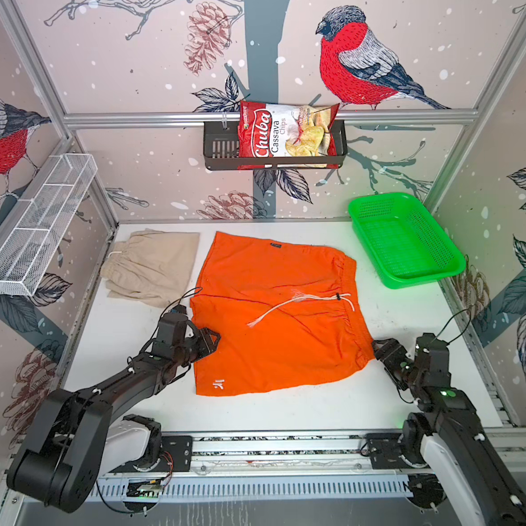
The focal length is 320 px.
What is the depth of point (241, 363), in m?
0.89
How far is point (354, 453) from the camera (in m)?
0.76
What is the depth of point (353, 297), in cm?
99.5
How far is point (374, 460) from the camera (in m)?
0.74
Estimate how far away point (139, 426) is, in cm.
63.6
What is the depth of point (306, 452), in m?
0.76
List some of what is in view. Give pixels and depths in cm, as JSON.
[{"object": "green plastic basket", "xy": [392, 230], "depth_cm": 121.0}]
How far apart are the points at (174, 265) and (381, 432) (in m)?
0.75
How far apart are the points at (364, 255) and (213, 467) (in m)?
0.78
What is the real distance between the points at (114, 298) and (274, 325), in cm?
50.6
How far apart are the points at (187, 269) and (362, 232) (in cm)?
59.2
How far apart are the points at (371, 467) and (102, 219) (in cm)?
113.6
